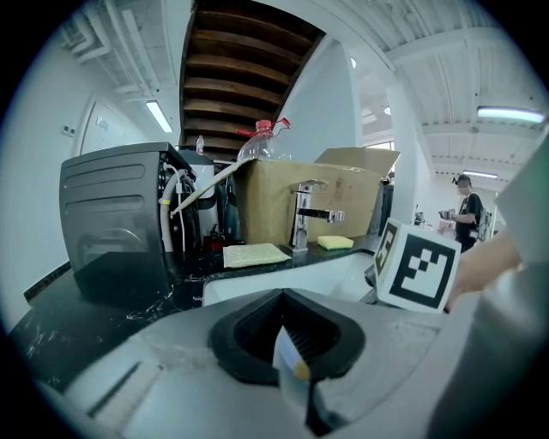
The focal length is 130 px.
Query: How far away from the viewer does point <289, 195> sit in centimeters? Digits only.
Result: 34
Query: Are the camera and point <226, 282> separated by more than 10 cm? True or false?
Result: True.
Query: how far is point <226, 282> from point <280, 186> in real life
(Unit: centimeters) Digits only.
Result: 25
